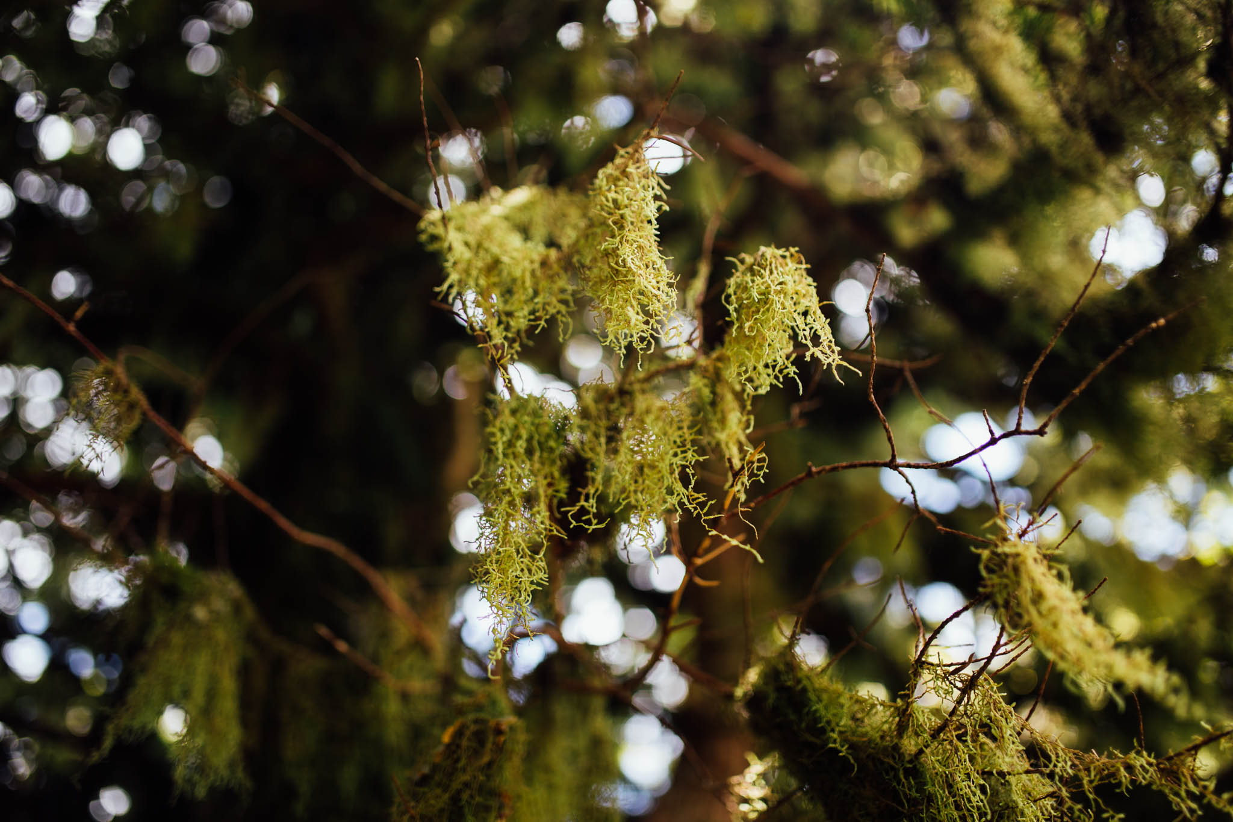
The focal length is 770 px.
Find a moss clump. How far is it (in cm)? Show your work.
Location: (519, 504)
Edge pixels: (495, 657), (531, 398)
Span in the image = sqrt((531 - 495)**2 + (657 - 398)**2) = 261 px
Actual span ~ 10.4 cm
Depth = focal length * actual span / span in the image = 770 * 10.4 / 261 = 30.7 cm
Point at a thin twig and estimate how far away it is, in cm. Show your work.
Location: (337, 152)
Edge pixels: (236, 80), (423, 214)
Span in the image = sqrt((423 - 236)**2 + (214 - 80)**2) = 230 px
Actual span ~ 11.3 cm
Depth = focal length * actual span / span in the image = 770 * 11.3 / 230 = 37.8 cm
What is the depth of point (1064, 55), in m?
0.395
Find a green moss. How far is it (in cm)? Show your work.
Location: (188, 672)
Edge pixels: (173, 561), (197, 795)
Span in the image = sqrt((197 - 173)**2 + (795 - 561)**2) = 235 px
Actual span ~ 14.1 cm
Depth = focal length * actual span / span in the image = 770 * 14.1 / 235 = 46.2 cm
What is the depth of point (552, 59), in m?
0.613
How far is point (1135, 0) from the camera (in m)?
0.354
